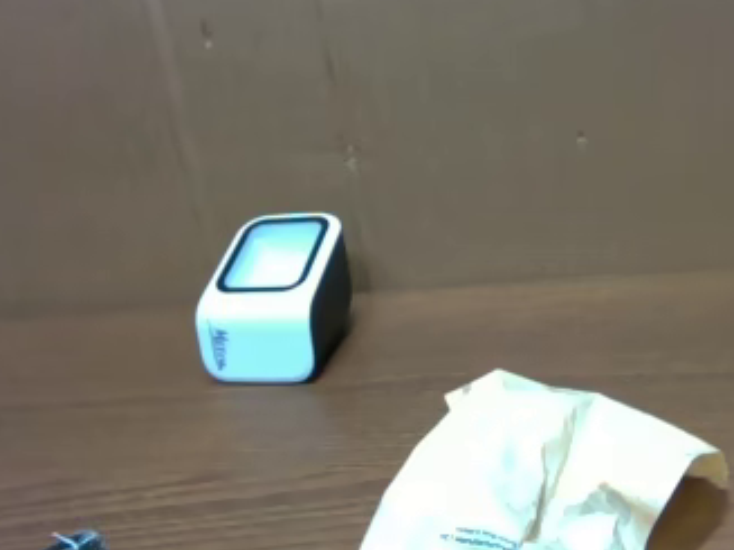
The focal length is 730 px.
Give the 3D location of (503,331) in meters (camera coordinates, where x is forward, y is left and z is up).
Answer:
(0.543, -0.105, -0.043)

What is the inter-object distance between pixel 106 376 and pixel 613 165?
0.44 m

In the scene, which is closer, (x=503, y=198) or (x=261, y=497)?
(x=261, y=497)

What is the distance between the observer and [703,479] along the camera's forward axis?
352 millimetres

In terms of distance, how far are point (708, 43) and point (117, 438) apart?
0.50 m

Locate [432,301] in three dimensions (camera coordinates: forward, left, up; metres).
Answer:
(0.615, -0.057, -0.023)

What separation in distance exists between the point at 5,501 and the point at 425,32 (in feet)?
1.41

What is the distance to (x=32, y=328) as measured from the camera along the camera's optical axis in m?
0.73

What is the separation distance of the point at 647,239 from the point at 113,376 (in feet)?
1.46

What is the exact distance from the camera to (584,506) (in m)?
0.31

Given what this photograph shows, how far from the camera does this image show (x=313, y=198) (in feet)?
2.12

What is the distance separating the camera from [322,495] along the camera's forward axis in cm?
40.6

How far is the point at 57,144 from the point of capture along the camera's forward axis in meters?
0.69

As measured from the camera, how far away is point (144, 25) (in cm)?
62.5

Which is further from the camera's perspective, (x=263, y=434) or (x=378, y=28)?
(x=378, y=28)

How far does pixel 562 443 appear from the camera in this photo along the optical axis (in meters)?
0.34

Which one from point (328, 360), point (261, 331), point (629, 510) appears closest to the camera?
point (629, 510)

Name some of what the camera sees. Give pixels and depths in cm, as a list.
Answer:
- scanner (272, 299): 51.9 cm
- packet (524, 542): 28.0 cm
